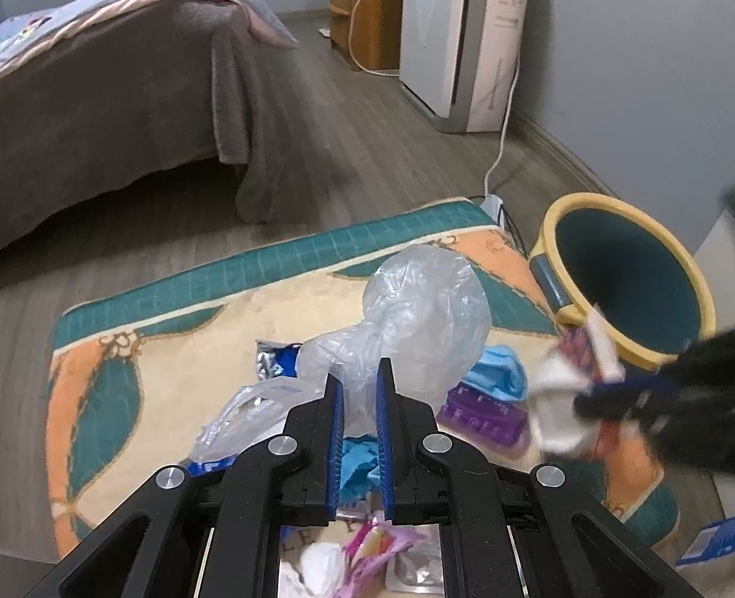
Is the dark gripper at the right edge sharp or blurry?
It's blurry.
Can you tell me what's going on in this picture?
A black gripper reaches toward a crumpled clear plastic bag among assorted litter on a patterned mat, with another blurry gripper holding something near an open bin and a bed in the background.
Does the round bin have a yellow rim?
Yes, it does.
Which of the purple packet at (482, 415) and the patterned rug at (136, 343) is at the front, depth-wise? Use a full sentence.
Out of the purple packet at (482, 415) and the patterned rug at (136, 343), closest to the camera is the purple packet.
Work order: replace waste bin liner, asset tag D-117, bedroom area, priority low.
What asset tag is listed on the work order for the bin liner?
D-117
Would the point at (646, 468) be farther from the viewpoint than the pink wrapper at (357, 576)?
Yes.
